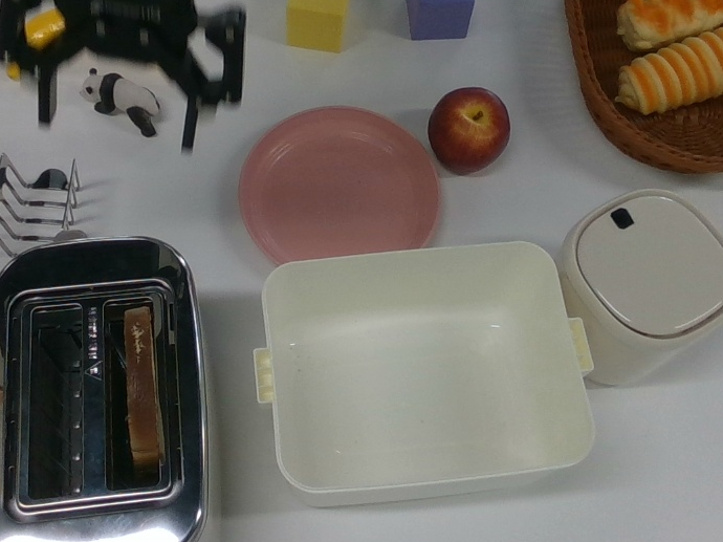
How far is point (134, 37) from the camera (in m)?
0.558
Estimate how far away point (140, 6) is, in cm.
51.7
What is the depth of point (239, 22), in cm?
55.9
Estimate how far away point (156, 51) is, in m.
0.558
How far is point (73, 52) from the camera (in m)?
0.559
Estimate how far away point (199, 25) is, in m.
0.560
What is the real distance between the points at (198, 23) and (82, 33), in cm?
6.8
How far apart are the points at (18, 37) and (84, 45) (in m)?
0.040
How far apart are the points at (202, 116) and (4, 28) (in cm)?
13.0
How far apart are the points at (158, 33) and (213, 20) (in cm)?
3.3
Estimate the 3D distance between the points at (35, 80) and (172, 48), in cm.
9.3
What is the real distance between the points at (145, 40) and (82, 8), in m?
0.040
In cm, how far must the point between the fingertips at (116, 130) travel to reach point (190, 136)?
5.2
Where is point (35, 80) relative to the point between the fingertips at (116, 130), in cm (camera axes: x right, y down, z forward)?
-4.4, -2.7, -3.4
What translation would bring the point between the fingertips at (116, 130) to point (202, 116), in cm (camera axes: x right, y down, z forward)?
5.9, -0.7, -1.7
